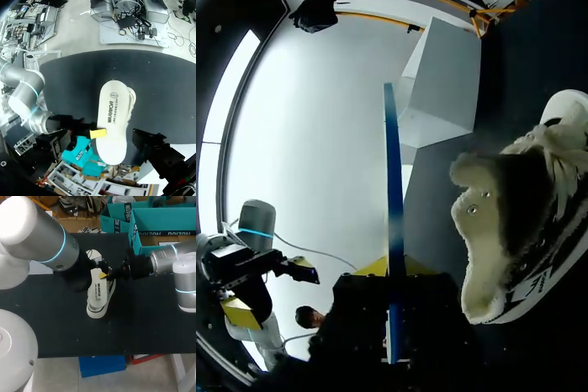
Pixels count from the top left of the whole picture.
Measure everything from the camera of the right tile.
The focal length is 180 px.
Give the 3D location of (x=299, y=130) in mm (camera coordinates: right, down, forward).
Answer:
(-847, -593, 1391)

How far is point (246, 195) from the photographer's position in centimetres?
142.0

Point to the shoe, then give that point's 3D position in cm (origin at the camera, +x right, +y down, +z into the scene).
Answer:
(522,221), at (6.5, 1.3, 7.0)

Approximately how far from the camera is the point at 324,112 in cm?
138.6

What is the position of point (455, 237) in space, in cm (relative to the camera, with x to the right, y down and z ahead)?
(11.7, 7.7, 30.8)

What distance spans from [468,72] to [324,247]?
1.768 meters

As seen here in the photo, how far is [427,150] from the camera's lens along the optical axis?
55.7 centimetres

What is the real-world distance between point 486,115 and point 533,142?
230mm

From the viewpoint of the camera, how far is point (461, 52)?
0.278 meters

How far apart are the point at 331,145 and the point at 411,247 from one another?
126.3 centimetres

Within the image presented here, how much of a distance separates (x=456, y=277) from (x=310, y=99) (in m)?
1.718

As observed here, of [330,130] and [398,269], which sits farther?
[330,130]

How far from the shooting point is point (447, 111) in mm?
299

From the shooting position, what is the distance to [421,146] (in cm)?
61.0

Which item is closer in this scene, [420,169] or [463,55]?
[463,55]

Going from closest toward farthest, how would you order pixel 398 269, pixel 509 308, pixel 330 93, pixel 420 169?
pixel 398 269
pixel 509 308
pixel 420 169
pixel 330 93

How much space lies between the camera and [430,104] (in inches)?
11.47

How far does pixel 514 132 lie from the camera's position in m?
0.199
